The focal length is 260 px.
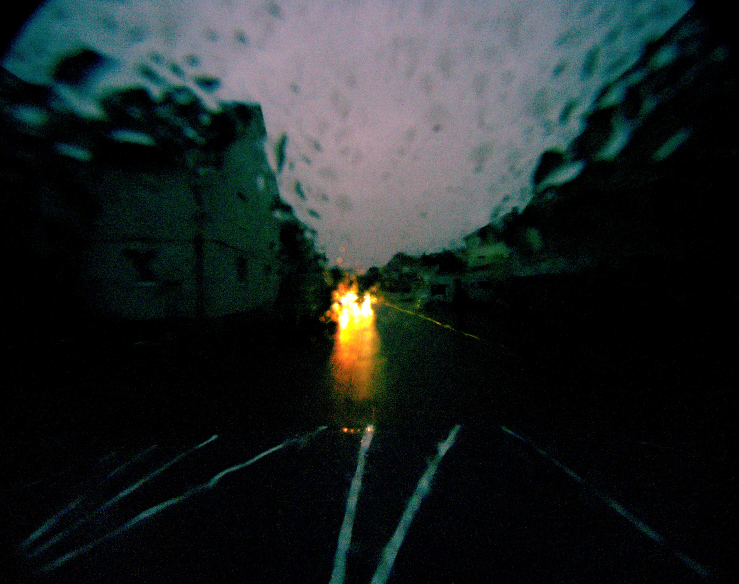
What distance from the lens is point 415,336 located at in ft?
32.1

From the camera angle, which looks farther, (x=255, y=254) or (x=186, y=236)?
(x=255, y=254)

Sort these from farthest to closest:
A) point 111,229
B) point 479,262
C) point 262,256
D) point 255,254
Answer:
point 479,262, point 262,256, point 255,254, point 111,229

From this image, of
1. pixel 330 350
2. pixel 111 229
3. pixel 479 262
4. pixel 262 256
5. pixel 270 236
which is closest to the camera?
pixel 330 350

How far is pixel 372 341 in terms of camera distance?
8.96 m

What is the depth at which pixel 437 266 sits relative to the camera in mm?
47344

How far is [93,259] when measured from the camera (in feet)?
28.7

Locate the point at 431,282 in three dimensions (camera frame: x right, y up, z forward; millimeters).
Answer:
(4642, 984, 19950)

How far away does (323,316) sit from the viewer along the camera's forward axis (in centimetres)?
1020

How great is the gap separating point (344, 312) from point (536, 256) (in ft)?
48.7

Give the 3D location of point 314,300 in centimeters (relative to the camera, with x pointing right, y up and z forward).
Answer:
(-228, -22, 1051)

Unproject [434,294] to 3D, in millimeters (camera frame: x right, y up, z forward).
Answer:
(4970, -8, 20153)

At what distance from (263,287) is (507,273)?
55.9 ft

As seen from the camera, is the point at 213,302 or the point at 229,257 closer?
the point at 213,302

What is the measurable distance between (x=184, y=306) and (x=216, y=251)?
217 cm

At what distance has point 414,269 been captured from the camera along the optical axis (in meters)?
57.1

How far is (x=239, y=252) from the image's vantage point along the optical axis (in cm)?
1104

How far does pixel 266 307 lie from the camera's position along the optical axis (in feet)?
47.3

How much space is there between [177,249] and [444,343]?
9.54 metres

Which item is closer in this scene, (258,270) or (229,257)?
(229,257)

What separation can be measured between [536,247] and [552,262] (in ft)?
6.27

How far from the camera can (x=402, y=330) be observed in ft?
37.1

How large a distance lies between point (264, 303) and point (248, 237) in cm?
379
